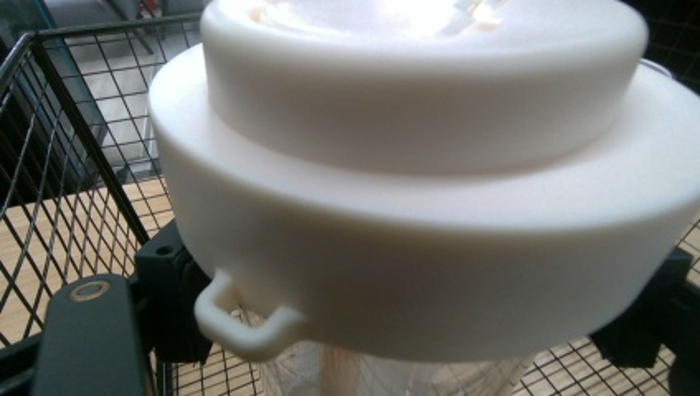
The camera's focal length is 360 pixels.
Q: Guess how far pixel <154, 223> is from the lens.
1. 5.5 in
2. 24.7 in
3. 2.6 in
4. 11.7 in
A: 4
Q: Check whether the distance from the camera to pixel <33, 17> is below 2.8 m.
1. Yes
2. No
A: 1
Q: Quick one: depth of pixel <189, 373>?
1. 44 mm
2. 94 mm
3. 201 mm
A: 3
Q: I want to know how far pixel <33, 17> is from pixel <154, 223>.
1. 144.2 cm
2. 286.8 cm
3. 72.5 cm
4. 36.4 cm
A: 1
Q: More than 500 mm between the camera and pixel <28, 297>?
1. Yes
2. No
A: 2
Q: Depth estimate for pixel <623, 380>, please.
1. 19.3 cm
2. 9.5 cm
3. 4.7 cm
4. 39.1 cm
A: 1
